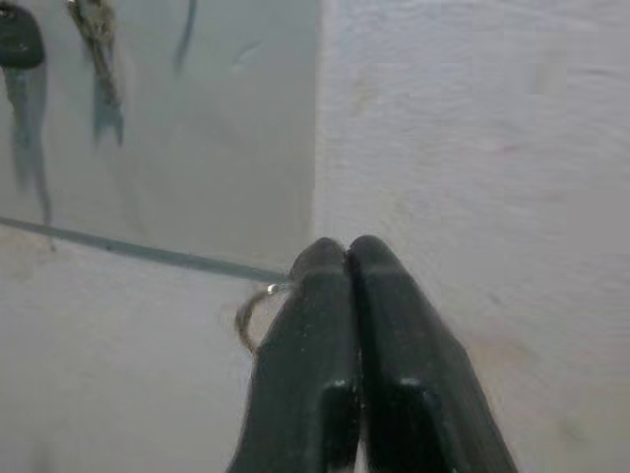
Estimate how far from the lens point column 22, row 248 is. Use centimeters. 29.4cm
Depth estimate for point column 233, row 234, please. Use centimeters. 20.7cm
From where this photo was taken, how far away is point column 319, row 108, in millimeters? 169mm
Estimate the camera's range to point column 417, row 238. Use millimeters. 173mm
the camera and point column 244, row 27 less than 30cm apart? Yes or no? Yes
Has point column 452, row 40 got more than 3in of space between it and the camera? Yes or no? Yes
